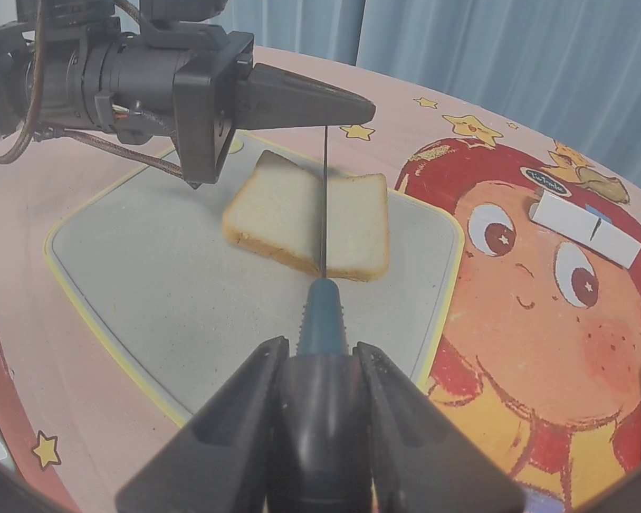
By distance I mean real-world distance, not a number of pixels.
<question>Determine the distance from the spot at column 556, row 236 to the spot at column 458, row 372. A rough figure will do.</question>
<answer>about 162 mm</answer>
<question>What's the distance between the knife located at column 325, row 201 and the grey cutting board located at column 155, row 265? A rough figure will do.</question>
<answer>about 114 mm</answer>
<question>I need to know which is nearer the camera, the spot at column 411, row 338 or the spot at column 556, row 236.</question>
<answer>the spot at column 411, row 338</answer>
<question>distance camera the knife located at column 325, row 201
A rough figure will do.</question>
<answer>about 178 mm</answer>
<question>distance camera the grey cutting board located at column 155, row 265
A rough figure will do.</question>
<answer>about 152 mm</answer>
